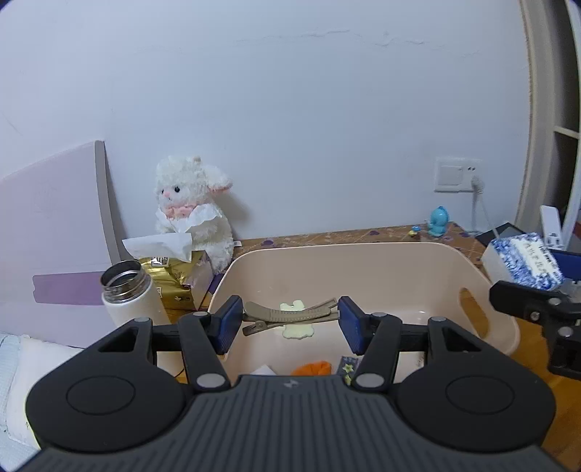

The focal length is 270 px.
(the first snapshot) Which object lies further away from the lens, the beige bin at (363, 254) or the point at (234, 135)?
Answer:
point at (234, 135)
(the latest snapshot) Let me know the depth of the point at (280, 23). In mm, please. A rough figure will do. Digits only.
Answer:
430
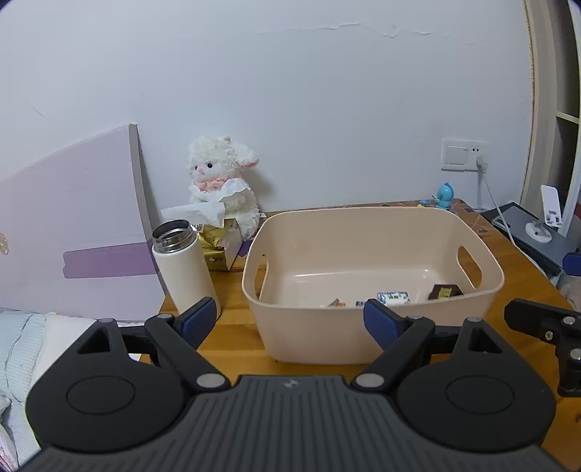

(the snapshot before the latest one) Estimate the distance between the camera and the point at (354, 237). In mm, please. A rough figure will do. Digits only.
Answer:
625
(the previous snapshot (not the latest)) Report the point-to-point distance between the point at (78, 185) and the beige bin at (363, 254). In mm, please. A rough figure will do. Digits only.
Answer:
613
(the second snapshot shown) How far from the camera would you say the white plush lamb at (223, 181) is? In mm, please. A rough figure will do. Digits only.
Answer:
550
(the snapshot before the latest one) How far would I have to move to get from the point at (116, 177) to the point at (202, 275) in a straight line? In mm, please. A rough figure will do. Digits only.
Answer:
346
